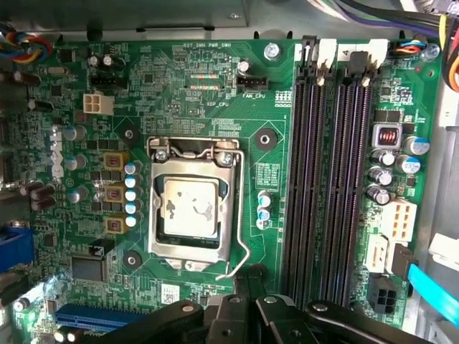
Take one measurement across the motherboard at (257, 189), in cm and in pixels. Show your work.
True span ≈ 21.1 cm
Edges: (20, 192), (423, 187)
Span in the image = √((423 - 20)² + (192 - 187)²) = 403 px
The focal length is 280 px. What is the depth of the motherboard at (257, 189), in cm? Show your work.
Distance from the camera = focal length · true span / span in the image = 280 · 21.1 / 403 = 14.7 cm
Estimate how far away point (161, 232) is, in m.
0.15
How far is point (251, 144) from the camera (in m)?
0.15
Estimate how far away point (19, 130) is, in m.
0.16
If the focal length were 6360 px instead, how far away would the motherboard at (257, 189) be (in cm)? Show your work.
Distance from the camera = focal length · true span / span in the image = 6360 · 21.1 / 403 = 333.0 cm
